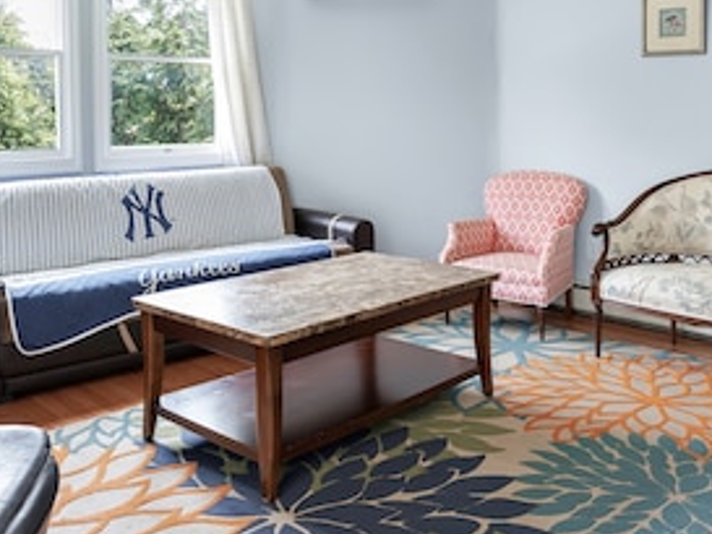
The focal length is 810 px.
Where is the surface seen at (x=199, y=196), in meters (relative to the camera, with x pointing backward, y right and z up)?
(-4.59, -0.90, 0.41)

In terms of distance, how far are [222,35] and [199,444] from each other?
9.24ft

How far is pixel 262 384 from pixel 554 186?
2.82 m

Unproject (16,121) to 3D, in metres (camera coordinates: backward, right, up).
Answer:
(-4.21, -1.83, 0.79)

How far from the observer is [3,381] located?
337 centimetres

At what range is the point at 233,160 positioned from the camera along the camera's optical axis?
5.06 metres

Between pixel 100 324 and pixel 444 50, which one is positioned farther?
pixel 444 50

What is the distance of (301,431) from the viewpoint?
9.08 ft

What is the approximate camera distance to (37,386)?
11.4 feet

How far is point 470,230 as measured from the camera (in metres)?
4.71

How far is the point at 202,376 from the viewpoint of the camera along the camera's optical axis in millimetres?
3840

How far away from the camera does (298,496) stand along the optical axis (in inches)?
103

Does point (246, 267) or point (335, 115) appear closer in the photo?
point (246, 267)

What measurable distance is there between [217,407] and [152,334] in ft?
1.14

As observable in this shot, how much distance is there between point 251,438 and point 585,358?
6.64 feet

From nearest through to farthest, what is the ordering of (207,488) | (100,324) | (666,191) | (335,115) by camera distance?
(207,488) → (100,324) → (666,191) → (335,115)

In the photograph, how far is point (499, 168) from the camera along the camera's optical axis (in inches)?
203

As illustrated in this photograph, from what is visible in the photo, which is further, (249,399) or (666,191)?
(666,191)

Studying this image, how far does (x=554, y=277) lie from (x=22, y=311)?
266cm

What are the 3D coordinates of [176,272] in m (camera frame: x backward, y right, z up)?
(-3.84, -0.86, -0.02)

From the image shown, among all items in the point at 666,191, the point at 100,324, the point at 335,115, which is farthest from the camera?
the point at 335,115

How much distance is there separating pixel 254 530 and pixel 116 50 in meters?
3.13

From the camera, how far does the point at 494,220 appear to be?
495 cm
